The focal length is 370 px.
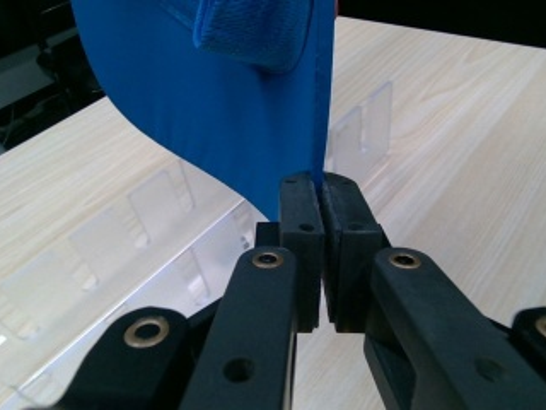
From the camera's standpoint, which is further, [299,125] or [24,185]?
[24,185]

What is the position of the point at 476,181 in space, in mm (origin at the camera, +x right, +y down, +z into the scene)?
(152, -17, 268)

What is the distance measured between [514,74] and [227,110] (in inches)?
12.93

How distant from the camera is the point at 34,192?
35.9 cm

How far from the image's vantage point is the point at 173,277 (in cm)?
18.6

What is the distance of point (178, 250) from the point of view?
0.27m

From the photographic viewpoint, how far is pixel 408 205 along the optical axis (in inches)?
10.40

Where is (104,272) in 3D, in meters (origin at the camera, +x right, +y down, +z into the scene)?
(-0.104, 0.042, 0.235)

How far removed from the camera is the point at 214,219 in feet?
0.93

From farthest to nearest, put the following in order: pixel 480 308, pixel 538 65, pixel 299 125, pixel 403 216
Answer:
pixel 538 65 → pixel 403 216 → pixel 480 308 → pixel 299 125

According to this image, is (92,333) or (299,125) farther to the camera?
(92,333)

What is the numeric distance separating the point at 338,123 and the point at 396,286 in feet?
0.60

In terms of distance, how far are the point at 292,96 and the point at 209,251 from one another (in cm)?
10.0

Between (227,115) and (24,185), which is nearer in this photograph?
(227,115)

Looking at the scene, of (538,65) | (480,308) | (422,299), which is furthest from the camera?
(538,65)

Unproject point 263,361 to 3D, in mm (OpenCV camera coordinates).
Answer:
(-1, 22, 52)

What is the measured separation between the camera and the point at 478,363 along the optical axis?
5.1cm

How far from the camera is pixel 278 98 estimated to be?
0.14 m

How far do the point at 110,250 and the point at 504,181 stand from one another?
27.5 centimetres

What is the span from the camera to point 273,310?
62 mm

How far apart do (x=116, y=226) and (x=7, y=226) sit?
170 millimetres

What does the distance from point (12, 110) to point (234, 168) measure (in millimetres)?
1910

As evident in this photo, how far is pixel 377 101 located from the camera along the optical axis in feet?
0.84
